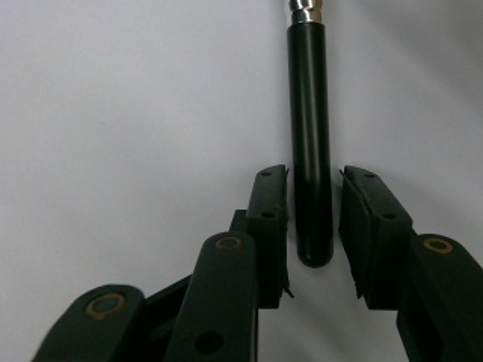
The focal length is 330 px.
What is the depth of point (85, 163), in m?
0.118
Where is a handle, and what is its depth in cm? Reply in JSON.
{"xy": [310, 151], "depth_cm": 9.0}
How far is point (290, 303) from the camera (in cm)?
11.7
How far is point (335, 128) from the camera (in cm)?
11.1
